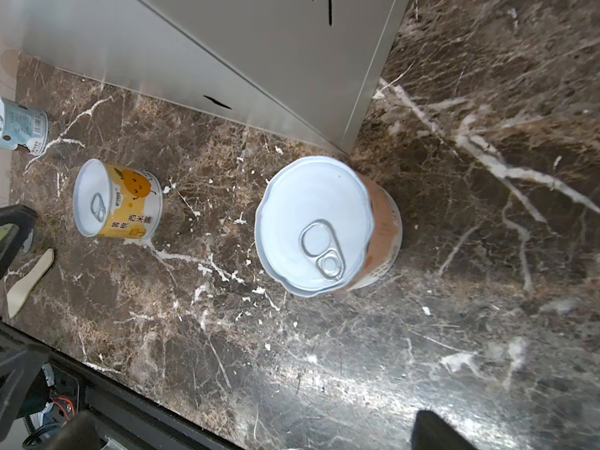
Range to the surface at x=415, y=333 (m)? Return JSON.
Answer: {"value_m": 0.216}
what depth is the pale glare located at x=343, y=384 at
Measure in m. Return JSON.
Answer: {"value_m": 0.234}
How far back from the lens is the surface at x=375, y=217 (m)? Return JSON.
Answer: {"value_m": 0.176}
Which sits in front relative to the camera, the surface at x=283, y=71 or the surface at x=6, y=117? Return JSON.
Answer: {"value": "surface at x=283, y=71"}
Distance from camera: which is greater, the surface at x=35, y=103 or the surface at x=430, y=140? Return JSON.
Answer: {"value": "surface at x=35, y=103"}
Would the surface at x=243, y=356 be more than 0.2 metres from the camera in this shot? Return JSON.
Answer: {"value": true}
